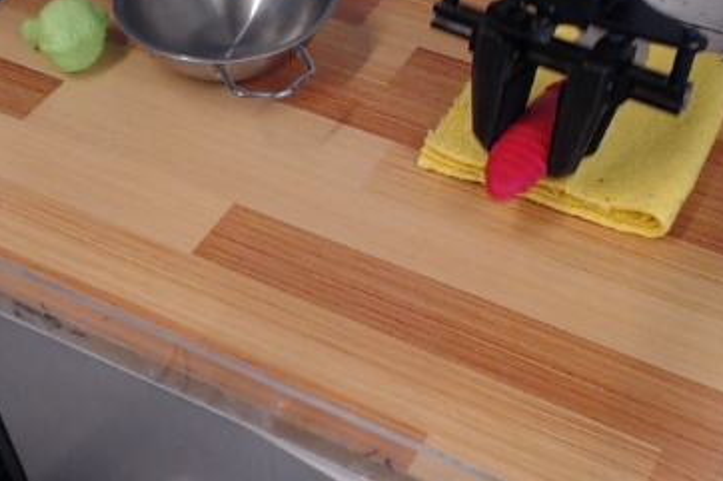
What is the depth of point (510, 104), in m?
0.464
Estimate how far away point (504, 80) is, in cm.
44.8
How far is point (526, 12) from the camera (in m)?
0.453
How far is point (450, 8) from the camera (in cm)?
45.4
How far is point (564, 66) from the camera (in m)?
0.439
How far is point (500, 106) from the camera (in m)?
0.455
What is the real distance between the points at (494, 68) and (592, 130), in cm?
4.2
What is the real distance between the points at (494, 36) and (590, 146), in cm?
5.3
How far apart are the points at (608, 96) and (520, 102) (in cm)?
5.5
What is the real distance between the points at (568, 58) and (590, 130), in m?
0.027
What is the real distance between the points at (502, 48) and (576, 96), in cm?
3.2
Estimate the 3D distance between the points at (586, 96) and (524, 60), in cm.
3.9
